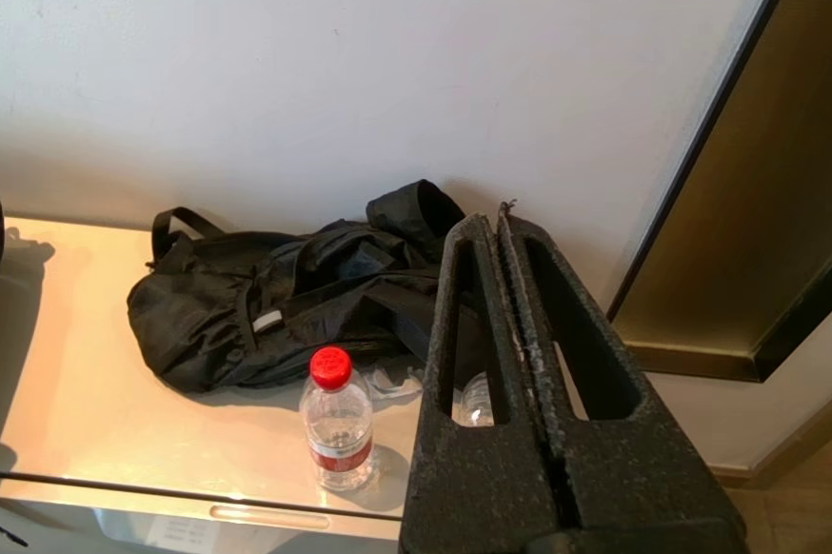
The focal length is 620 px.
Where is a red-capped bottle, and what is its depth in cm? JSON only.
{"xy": [337, 406], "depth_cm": 49.5}
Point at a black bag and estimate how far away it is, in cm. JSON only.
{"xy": [252, 297], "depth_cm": 67.3}
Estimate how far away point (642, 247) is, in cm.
77.8
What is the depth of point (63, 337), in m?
0.713
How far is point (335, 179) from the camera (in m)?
0.732
